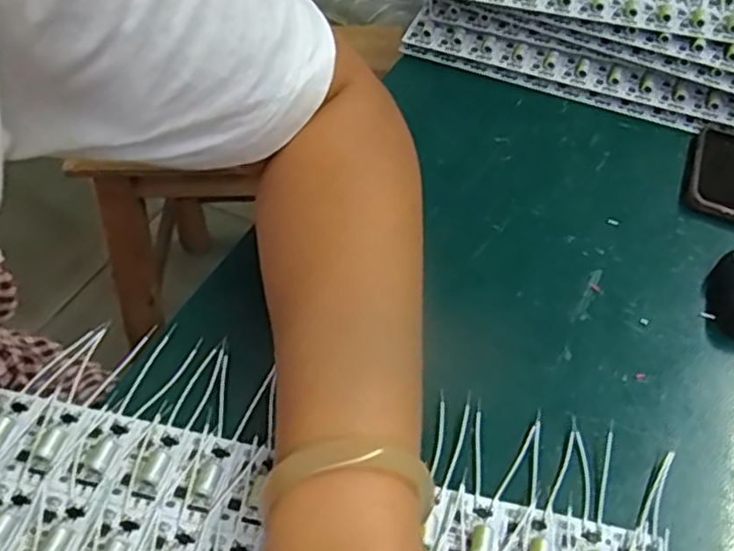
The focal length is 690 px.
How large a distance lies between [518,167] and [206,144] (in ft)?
0.67

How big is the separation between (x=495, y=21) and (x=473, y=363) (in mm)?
267

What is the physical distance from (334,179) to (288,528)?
0.14 metres

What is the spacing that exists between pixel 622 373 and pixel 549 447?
5.5 centimetres

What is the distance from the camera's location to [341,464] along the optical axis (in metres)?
0.24

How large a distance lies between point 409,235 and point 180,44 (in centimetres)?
11.9

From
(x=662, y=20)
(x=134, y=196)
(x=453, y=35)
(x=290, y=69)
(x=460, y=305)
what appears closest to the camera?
(x=290, y=69)

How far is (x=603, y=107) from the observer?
0.46 meters

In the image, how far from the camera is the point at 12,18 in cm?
22.1

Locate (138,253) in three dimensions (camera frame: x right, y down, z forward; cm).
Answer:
(-27.2, -2.8, 86.1)

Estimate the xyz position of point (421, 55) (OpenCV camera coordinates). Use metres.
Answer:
(0.039, -0.159, 0.484)

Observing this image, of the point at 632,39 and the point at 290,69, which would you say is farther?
the point at 632,39

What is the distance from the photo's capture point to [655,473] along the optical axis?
301 millimetres

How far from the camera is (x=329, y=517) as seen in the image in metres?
0.23

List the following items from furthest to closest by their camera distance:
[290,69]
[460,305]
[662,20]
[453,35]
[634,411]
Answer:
[453,35] → [662,20] → [460,305] → [634,411] → [290,69]

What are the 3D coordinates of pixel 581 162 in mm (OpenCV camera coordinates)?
(136, -72, 421)

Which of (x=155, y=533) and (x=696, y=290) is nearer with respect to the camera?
(x=155, y=533)

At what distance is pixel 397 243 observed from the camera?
0.29m

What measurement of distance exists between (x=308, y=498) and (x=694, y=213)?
0.943ft

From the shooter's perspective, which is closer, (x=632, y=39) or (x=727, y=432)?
(x=727, y=432)

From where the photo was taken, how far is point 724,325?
0.35m

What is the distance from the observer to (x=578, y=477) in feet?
0.99

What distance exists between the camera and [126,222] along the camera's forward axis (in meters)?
0.82
